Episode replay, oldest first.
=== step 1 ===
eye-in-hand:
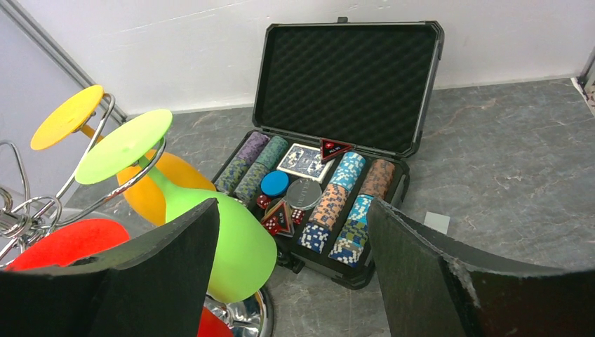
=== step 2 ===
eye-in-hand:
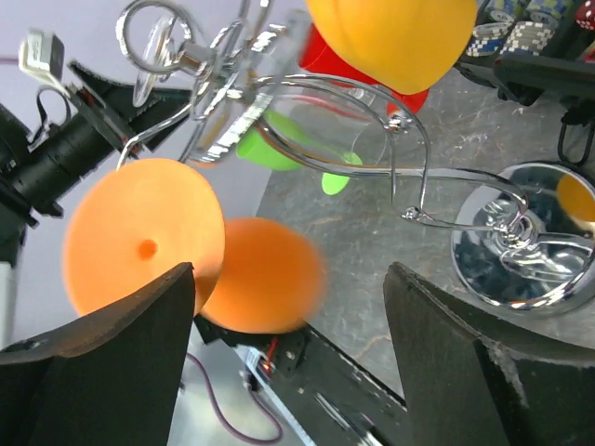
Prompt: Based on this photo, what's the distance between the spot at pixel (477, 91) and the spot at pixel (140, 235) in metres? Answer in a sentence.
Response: As the crow flies, the spot at pixel (477, 91) to the spot at pixel (140, 235) is 0.44 m.

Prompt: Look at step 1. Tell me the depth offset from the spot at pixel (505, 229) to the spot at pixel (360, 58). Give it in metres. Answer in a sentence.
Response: Behind the spot at pixel (505, 229), at a greater camera distance, sits the spot at pixel (360, 58), by 0.10 m.

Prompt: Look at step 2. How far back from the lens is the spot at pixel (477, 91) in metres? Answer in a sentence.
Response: The depth of the spot at pixel (477, 91) is 0.47 m.

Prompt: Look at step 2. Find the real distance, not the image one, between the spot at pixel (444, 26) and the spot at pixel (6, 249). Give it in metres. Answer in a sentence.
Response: distance from the spot at pixel (444, 26) to the spot at pixel (6, 249) is roughly 0.47 m

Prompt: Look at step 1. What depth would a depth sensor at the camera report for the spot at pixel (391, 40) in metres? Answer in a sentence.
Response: The distance from the camera to the spot at pixel (391, 40) is 0.49 m.

